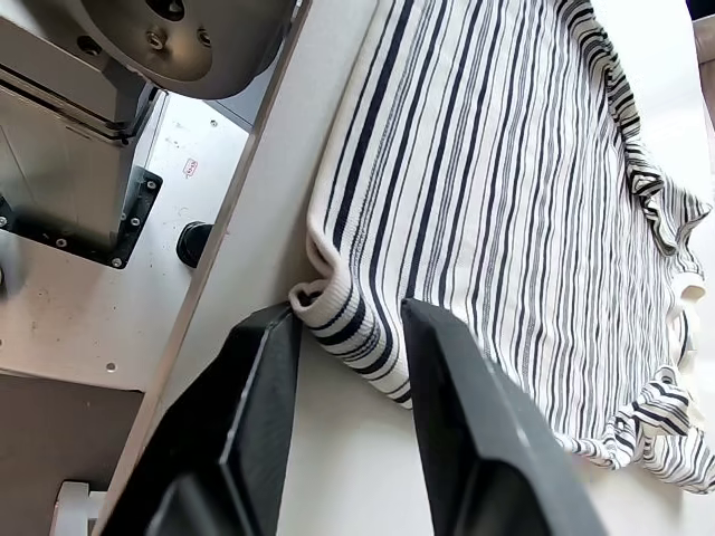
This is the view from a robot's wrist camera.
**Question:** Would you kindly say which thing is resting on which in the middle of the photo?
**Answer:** A striped cloth on a white surface.

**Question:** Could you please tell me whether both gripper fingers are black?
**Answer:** Yes, both are black.

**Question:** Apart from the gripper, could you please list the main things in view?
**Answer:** There is a white cloth with dark stripes, a white work surface, and some metal machine parts with screws.

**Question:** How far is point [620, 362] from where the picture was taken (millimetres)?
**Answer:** 228 mm

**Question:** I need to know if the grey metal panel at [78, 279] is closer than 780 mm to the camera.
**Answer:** Yes

